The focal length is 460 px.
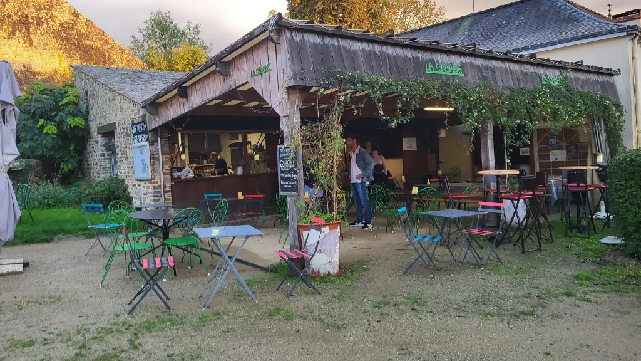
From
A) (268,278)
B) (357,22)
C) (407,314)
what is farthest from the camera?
(357,22)

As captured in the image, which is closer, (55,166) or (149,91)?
(149,91)

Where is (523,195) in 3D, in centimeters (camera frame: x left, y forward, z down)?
(-276, 625, 21)

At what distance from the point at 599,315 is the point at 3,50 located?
2191 centimetres

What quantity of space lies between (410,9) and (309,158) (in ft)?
75.9

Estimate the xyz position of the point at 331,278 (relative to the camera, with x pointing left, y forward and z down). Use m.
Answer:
(-0.12, 4.92, 1.05)

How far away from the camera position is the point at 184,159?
468 inches

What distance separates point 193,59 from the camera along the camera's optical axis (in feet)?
87.3

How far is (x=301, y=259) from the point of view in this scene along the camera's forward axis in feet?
16.6

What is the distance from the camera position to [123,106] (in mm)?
10664

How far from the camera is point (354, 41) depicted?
5914 mm

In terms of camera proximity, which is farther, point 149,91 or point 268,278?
point 149,91

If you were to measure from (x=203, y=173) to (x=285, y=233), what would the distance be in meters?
3.41

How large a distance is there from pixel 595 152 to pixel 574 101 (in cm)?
177

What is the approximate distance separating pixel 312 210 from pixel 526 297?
2373 mm

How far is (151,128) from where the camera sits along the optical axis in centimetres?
913

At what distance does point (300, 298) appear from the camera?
434cm

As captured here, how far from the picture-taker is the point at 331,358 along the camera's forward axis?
3.07 meters

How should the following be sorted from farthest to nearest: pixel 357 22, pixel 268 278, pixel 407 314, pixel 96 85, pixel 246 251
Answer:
pixel 357 22, pixel 96 85, pixel 246 251, pixel 268 278, pixel 407 314

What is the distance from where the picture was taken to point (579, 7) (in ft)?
42.6

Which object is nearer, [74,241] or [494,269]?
[494,269]

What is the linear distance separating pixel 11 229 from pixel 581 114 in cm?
961

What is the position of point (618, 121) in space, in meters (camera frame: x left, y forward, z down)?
(-6.39, 9.84, -1.26)
